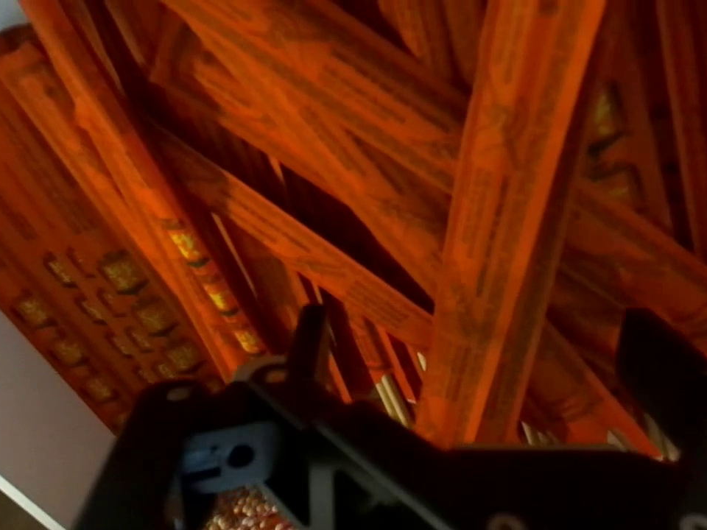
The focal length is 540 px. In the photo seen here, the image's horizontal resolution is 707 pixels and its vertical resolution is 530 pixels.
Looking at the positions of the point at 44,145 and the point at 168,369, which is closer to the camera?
the point at 44,145

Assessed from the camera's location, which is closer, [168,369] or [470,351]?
[470,351]

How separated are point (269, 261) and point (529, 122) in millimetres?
118

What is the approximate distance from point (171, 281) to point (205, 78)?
0.11 metres

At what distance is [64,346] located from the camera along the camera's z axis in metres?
0.29

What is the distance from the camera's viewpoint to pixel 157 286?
25.2 cm

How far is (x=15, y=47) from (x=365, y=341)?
17.3cm

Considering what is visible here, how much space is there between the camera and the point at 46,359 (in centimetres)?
29.0

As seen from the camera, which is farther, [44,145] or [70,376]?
[70,376]

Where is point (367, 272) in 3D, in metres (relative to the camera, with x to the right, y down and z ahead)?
(0.005, 0.003, 0.190)

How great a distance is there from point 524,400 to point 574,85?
11.8cm

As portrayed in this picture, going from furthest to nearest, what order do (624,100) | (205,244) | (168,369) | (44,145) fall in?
(168,369)
(44,145)
(205,244)
(624,100)

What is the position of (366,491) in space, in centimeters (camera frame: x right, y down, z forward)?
(0.2, 3.5, 8.4)

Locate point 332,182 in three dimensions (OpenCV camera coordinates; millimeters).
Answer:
(-6, -26, 169)

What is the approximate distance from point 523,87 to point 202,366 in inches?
8.82

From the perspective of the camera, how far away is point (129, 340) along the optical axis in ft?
0.93

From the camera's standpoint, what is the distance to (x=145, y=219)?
0.740ft

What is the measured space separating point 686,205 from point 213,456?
14.3 centimetres

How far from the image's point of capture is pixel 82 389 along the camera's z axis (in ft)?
0.99

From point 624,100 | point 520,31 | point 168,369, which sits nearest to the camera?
point 520,31

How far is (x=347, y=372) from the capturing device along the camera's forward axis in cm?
24.5

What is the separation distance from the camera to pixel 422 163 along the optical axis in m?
0.15

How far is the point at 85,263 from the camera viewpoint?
0.26 meters
